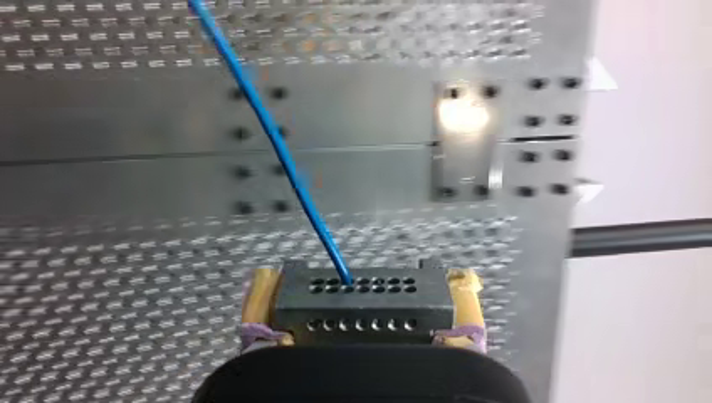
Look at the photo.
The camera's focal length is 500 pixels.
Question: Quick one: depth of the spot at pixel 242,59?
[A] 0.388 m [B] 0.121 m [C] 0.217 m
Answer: [A]

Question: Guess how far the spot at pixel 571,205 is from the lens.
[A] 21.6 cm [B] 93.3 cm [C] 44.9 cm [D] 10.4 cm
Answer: [C]

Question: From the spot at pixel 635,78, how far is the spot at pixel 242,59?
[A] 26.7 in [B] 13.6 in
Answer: [B]

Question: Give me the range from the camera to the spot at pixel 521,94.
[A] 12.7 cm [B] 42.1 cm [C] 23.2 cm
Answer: [B]

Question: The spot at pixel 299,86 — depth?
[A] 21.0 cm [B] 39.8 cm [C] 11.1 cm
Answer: [B]

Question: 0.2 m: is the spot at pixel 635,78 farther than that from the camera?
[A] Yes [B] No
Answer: [A]

